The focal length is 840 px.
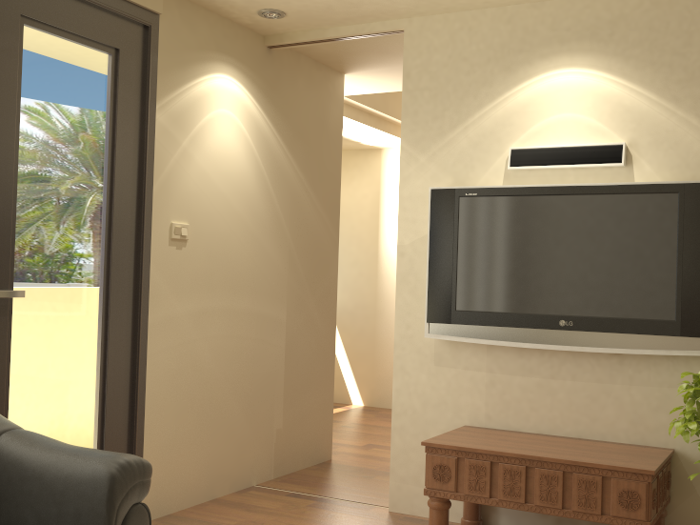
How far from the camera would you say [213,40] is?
452 centimetres

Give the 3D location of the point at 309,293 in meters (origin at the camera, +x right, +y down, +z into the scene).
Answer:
(-0.26, 0.20, 5.40)

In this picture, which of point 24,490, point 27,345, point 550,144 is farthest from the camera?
point 550,144

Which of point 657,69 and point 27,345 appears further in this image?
point 657,69

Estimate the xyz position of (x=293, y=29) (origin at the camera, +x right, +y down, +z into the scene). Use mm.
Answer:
(-313, -1305, 4752)

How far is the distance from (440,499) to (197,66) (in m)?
2.48

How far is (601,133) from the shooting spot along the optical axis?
3.95 meters

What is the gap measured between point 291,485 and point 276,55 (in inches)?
99.5

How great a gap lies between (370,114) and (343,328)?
2.28m

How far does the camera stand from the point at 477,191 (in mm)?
4118

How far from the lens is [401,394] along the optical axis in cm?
441

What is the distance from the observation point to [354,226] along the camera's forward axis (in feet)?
27.2

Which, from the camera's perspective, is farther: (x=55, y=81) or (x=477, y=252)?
(x=477, y=252)

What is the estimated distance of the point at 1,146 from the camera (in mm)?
3413

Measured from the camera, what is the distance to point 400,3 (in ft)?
13.9

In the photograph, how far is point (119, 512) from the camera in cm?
251

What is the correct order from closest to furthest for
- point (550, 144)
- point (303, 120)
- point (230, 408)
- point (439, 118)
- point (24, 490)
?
1. point (24, 490)
2. point (550, 144)
3. point (439, 118)
4. point (230, 408)
5. point (303, 120)

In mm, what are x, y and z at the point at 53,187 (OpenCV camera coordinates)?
(-1270, -323, 3684)

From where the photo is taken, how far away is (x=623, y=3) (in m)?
3.92

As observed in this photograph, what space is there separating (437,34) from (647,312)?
70.3 inches

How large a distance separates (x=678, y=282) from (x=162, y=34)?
2696 millimetres

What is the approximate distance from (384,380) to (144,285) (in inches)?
170

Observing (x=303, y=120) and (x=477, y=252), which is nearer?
(x=477, y=252)
